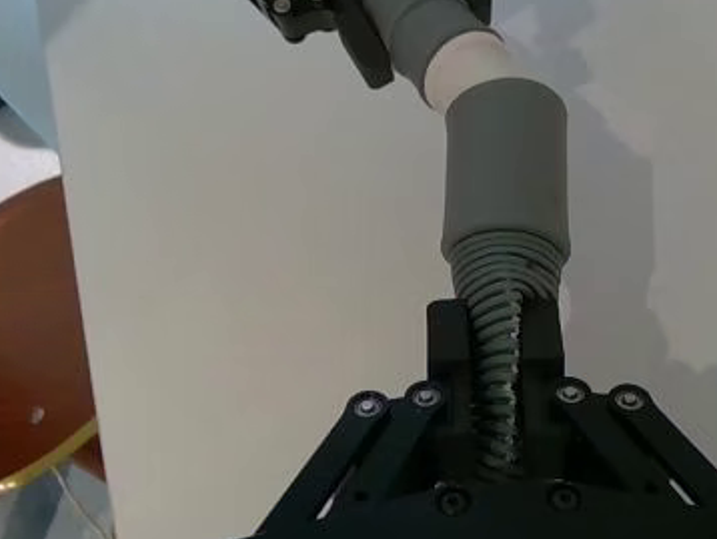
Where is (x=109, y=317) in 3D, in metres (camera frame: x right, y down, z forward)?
(-0.102, 0.019, 0.342)

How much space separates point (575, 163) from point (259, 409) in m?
0.136

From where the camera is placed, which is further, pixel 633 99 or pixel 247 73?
pixel 247 73

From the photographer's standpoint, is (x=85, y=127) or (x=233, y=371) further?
(x=85, y=127)

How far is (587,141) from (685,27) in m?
0.058

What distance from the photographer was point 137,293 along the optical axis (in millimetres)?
341

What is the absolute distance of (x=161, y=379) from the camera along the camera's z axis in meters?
0.305

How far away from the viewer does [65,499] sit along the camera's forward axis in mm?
1504

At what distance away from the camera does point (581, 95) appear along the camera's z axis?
0.908ft

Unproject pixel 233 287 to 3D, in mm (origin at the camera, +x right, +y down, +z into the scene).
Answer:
(-47, 7, 313)

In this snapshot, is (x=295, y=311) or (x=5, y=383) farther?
(x=5, y=383)

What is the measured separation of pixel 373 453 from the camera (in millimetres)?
143

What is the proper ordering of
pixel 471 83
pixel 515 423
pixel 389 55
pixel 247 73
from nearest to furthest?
1. pixel 515 423
2. pixel 471 83
3. pixel 389 55
4. pixel 247 73

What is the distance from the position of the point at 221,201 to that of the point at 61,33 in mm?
248

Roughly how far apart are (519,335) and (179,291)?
0.201m

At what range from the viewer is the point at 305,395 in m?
0.266

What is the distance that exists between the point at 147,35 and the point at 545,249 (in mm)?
363

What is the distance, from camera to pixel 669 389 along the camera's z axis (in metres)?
0.205

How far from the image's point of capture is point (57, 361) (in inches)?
35.35

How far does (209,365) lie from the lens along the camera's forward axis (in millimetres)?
297

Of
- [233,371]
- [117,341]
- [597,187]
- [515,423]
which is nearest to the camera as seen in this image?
[515,423]

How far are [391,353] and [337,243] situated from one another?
0.187ft

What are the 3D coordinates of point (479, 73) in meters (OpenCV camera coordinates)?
(0.029, -0.047, 0.185)
